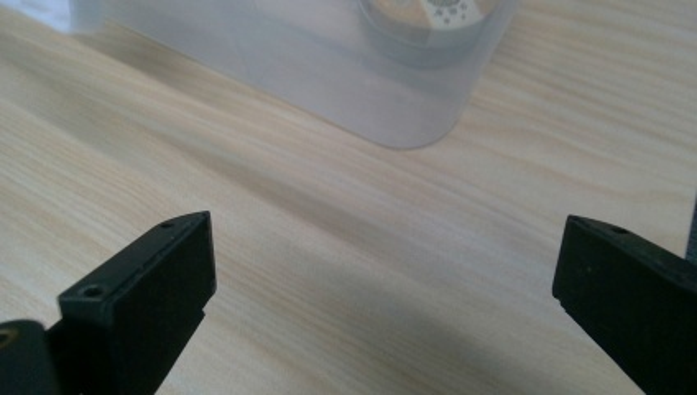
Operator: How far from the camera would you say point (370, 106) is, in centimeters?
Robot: 16.9 centimeters
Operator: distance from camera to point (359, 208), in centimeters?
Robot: 15.1 centimeters
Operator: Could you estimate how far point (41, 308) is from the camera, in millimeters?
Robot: 136 millimeters
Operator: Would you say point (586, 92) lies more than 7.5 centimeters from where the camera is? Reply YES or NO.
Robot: YES
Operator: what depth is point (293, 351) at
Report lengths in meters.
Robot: 0.130 meters
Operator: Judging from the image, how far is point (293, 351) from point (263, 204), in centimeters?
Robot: 5.9 centimeters
